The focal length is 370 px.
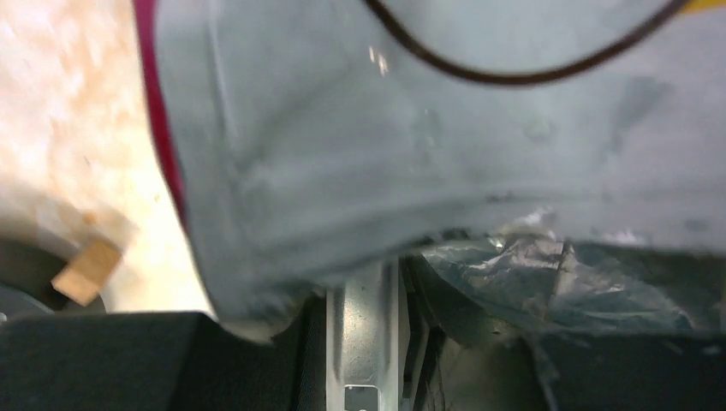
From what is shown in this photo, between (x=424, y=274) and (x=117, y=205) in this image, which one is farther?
(x=117, y=205)

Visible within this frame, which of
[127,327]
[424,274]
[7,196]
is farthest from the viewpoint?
[7,196]

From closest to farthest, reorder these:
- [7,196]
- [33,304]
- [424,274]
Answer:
1. [424,274]
2. [33,304]
3. [7,196]

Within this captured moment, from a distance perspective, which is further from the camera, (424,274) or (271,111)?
(271,111)

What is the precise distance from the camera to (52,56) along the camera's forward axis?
20.9 cm

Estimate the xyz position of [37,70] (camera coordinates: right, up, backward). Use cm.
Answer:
(-19.0, 7.7, -20.9)

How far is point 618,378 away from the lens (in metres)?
0.032

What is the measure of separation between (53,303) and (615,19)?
35.4 centimetres

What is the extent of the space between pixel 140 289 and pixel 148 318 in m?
0.286

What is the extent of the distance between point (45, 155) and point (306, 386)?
9.99 inches

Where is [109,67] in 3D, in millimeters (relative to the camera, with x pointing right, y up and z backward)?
(-154, 82, -217)

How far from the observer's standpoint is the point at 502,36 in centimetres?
19.4

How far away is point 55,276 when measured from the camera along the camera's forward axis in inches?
8.67

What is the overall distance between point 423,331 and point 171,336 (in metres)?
0.059

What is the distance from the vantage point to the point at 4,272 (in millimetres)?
203

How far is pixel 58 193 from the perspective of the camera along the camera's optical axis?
0.236m

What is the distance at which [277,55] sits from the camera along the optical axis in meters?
0.188

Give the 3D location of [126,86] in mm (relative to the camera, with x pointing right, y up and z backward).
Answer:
(-148, 73, -223)

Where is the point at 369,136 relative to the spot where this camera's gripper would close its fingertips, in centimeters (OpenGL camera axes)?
(0.0, 5.5, -4.0)

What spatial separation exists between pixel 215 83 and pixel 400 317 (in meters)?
0.144

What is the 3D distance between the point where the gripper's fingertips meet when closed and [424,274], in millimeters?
36

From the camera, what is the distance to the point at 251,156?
17.6cm

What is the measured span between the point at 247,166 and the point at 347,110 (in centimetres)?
5.7

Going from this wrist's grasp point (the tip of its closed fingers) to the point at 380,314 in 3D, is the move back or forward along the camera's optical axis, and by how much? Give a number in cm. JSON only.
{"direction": "back", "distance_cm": 3.0}

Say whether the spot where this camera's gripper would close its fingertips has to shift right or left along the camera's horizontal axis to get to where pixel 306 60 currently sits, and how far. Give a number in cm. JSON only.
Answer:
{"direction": "left", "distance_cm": 3.2}

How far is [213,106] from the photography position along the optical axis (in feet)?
0.587

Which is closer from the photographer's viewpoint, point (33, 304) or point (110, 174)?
point (33, 304)
